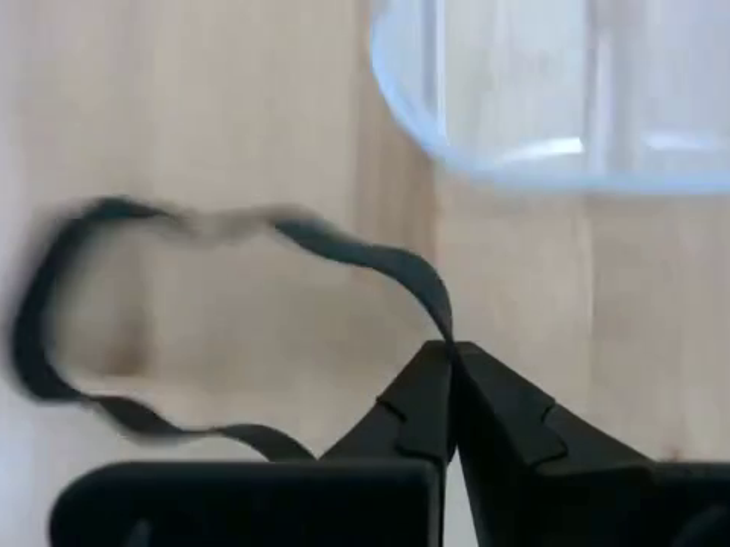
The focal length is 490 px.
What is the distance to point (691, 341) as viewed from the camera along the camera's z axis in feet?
0.47

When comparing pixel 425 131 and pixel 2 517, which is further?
pixel 2 517

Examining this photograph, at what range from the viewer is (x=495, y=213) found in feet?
0.50

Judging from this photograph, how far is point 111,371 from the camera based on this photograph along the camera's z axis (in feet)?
0.57

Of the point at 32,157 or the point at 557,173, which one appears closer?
the point at 557,173

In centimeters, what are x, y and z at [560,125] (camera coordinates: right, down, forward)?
(6.0, -4.6, 14.8)

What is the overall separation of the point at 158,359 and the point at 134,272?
30 millimetres

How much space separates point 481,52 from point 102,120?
0.416 feet

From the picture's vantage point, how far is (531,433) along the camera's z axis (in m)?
0.06

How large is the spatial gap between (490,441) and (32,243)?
0.566ft

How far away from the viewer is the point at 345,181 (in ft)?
0.52

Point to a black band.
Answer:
(139, 328)

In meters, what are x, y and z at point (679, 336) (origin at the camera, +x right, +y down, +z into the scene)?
(0.097, 0.019, 0.145)

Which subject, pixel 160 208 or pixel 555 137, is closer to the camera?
pixel 555 137

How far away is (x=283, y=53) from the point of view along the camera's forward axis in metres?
0.16

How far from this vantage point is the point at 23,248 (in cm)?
17.8

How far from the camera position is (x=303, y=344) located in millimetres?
163
